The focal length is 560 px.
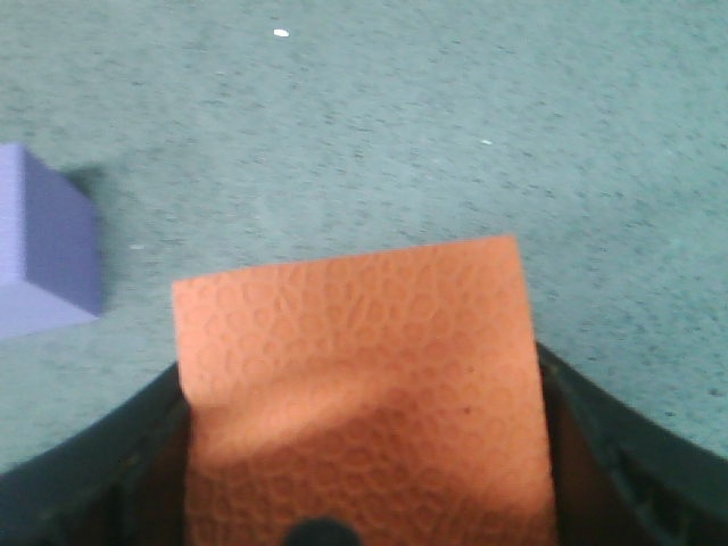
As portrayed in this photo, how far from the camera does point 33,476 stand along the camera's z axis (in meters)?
0.067

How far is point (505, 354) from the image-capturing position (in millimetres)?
93

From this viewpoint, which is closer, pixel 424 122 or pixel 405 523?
pixel 405 523

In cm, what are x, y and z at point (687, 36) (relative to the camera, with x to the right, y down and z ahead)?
(16.9, -11.1, 29.5)

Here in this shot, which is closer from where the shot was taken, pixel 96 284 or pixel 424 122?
pixel 96 284

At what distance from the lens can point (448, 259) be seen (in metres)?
0.096

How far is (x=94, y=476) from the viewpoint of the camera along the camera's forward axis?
0.069m

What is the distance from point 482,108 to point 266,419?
0.235m

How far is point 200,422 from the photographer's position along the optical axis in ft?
0.289

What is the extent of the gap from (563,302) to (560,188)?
0.185 feet

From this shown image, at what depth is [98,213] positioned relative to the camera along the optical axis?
27.7 cm

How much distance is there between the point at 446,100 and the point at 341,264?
21.6cm

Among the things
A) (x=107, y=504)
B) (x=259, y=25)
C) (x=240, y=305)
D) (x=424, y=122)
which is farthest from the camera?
(x=259, y=25)

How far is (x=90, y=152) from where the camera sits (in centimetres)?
29.0

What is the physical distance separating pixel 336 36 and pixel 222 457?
0.878 feet

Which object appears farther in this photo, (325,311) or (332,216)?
(332,216)

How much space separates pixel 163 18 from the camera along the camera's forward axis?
321 millimetres

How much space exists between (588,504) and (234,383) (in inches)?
2.20

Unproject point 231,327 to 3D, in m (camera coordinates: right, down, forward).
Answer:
(-0.022, 0.013, 0.091)

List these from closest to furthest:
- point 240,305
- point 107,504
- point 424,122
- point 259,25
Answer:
point 107,504 → point 240,305 → point 424,122 → point 259,25

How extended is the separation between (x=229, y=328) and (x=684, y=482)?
6.7 cm

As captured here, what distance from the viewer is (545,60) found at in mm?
295

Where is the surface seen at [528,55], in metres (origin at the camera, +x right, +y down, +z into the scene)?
(0.087, -0.102, 0.297)
